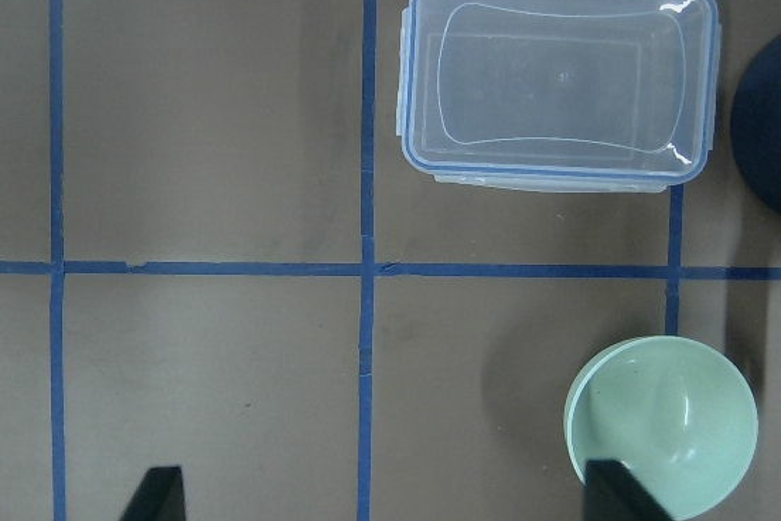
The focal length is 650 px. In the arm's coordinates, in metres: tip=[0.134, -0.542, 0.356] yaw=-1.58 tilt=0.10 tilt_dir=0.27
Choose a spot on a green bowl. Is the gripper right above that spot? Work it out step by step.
Green bowl: pixel (660, 404)
Spot straight below the gripper: (361, 315)
Offset right in the image ≈ 0.233 m
Offset up in the image ≈ -0.072 m
Image right, in the arm's axes = (cos(yaw), sin(yaw)) = (cos(-1.58), sin(-1.58)) = (-0.009, -1.000)
Image up, in the arm's axes = (-sin(yaw), cos(yaw)) = (1.000, -0.009)
Move = offset right × image right + offset up × image up = 0.233 × (-0.009, -1.000) + (-0.072) × (1.000, -0.009) = (-0.074, -0.232) m
Target = tip + move = (0.134, -0.542) + (-0.074, -0.232) = (0.060, -0.774) m
Distance to move = √((-0.074)² + (-0.232)²) = 0.244 m
Lined up (within 0.02 m)? 0.244 ≥ 0.02, so no
